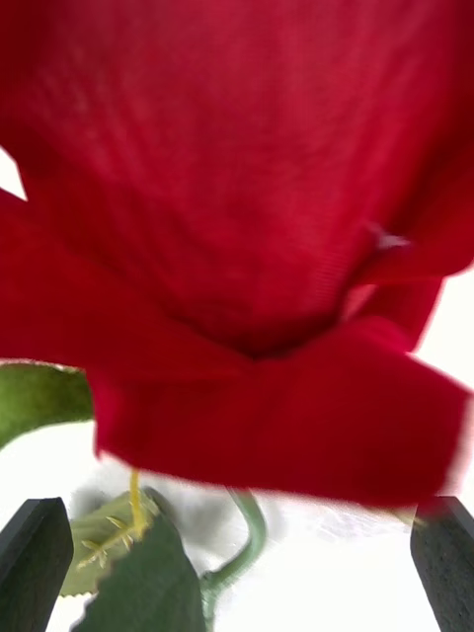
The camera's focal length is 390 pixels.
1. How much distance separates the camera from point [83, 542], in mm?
The camera is 121 mm from point [83, 542].
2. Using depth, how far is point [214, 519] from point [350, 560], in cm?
Close to 4.1 cm.
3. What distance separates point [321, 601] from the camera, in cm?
I'd estimate 11.6 cm.
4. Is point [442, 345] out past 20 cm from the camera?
No.
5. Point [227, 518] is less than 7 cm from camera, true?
No.
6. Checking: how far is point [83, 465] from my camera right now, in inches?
Point [83, 465] sits about 4.6 in away.
